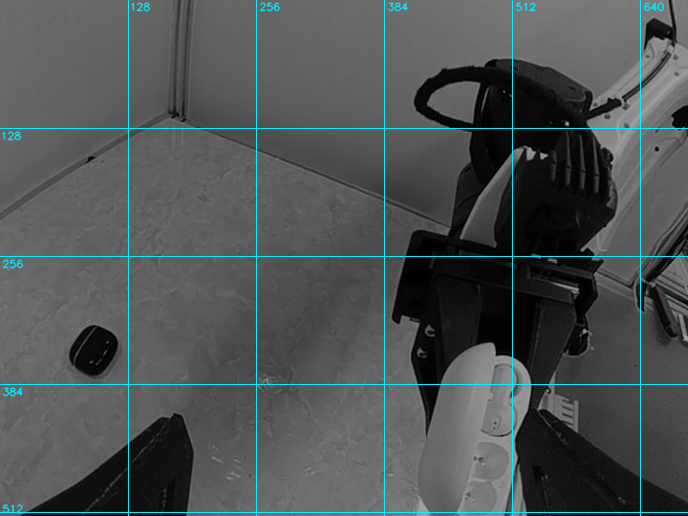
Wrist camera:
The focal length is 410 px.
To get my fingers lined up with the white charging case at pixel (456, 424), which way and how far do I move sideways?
right 0.033 meters
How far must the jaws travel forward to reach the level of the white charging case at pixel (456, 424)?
approx. 0.015 meters
